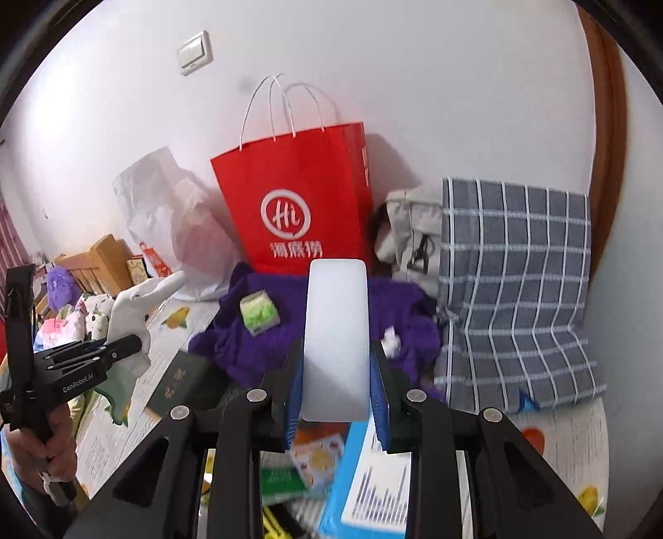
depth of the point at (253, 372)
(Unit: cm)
31.8
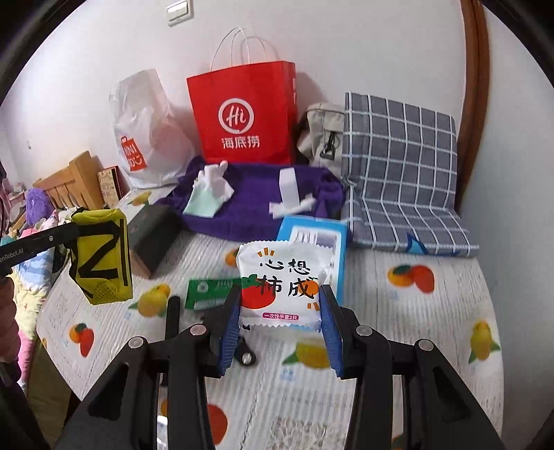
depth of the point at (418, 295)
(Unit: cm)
25.2
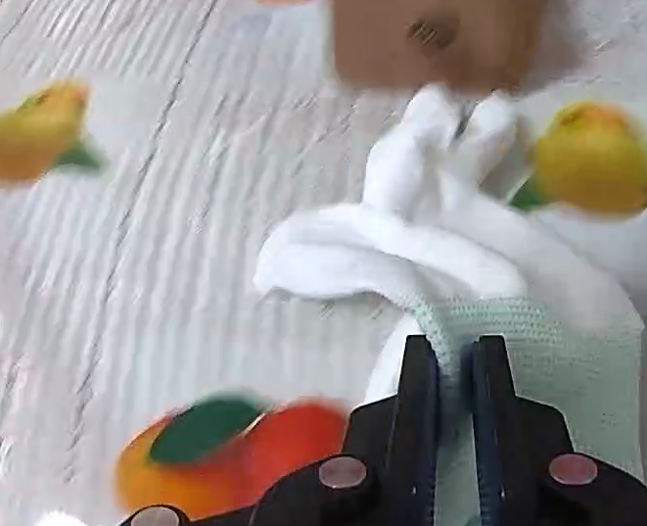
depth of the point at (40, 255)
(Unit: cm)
21.9
